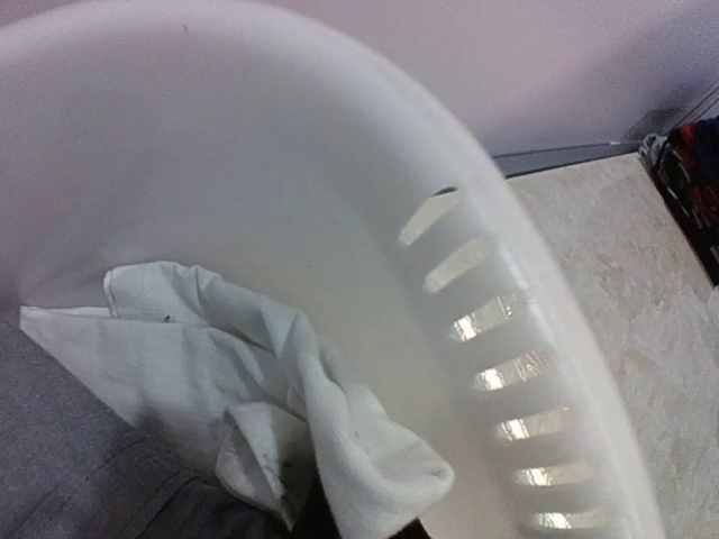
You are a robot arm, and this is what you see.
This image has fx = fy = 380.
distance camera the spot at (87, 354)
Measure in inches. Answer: ~5.8 inches.
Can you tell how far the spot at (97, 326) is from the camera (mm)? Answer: ~154 millimetres.
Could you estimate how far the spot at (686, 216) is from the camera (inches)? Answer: ~17.5 inches.
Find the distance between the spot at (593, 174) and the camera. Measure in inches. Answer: ~15.6 inches.
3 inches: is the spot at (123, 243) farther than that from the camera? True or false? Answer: True.
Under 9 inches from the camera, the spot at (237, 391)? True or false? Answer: True.
